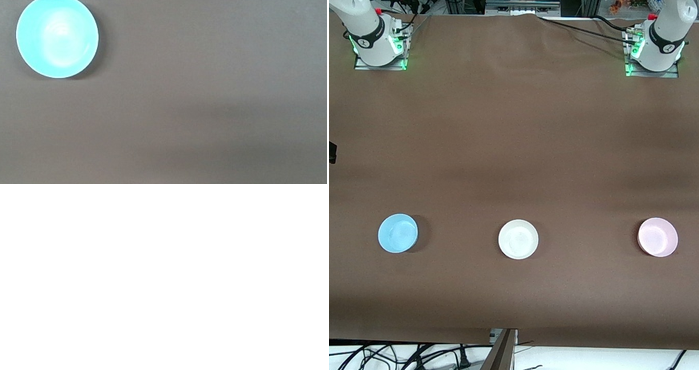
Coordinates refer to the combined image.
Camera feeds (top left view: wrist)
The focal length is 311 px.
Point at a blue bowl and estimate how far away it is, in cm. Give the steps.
Location: (57, 36)
Edge pixels: (15, 36), (99, 36)
Apparent size = 99 - 15 = 84 px
Physical size ~ 12.3 cm
Depth = focal length * physical size / apparent size = 311 * 12.3 / 84 = 45.5 cm
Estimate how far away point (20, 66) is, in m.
0.501
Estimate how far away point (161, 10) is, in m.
0.488
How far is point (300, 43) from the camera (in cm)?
49.8
